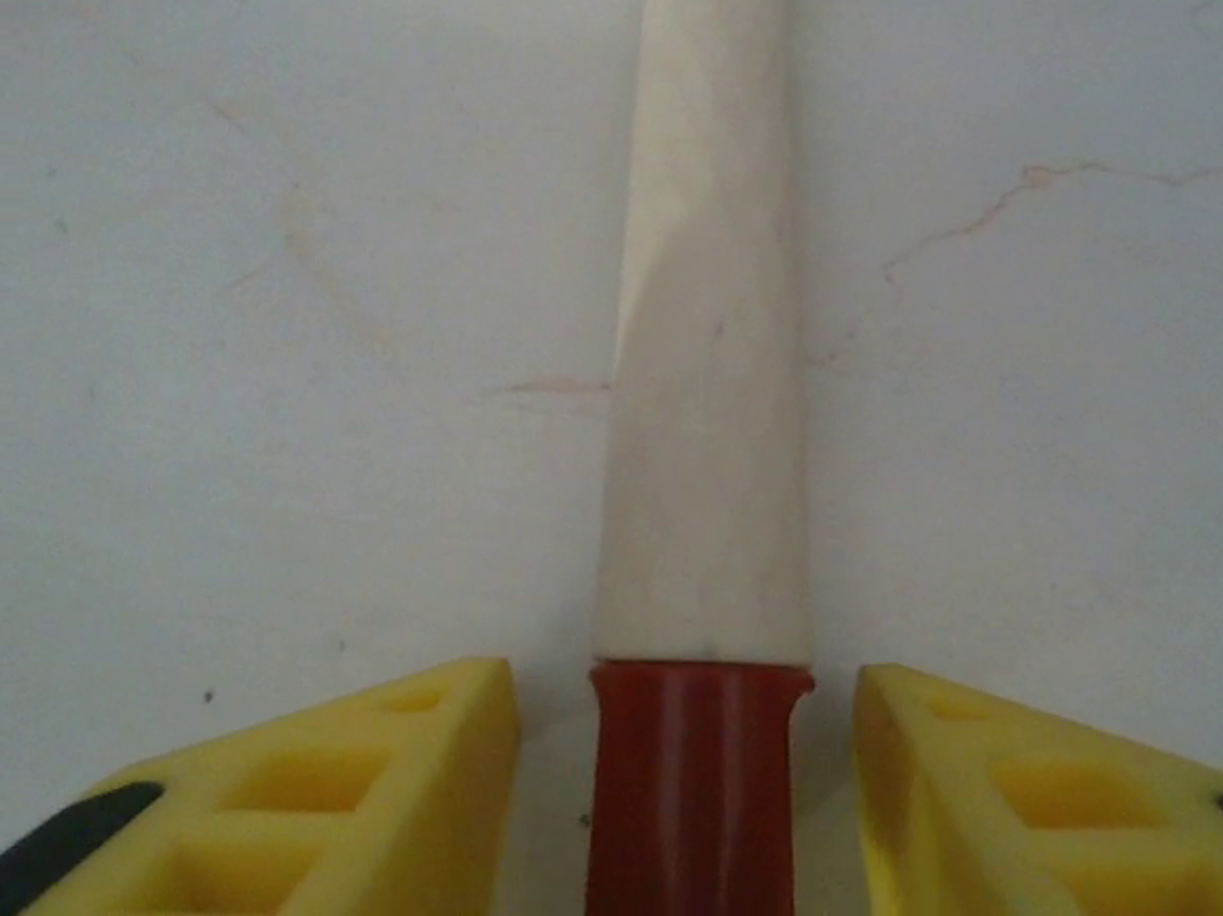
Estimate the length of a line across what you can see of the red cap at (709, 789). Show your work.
Physical size ≈ 1.9 cm
Opposite edges: (595, 787), (790, 791)
Size in pixels = √((790 − 595)² + (791 − 787)²) = 195 px
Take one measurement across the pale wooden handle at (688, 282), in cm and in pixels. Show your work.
Physical size ≈ 2.2 cm
Opposite edges: (623, 282), (796, 282)
Size in pixels = 796 − 623 = 173 px
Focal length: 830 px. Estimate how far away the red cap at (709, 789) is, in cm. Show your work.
Distance = focal length × physical size / size in pixels = 830 × 1.9 / 195 = 8.1 cm
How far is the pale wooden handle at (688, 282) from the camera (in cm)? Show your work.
Distance = focal length × physical size / size in pixels = 830 × 2.2 / 173 = 10.6 cm
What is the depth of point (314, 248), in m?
0.12
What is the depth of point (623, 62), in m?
0.13
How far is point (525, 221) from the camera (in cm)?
11.7
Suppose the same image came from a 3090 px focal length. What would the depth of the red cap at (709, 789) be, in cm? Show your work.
Distance = focal length × physical size / size in pixels = 3090 × 1.9 / 195 = 30.1 cm
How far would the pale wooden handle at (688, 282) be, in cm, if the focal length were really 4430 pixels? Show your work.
Distance = focal length × physical size / size in pixels = 4430 × 2.2 / 173 = 56.3 cm
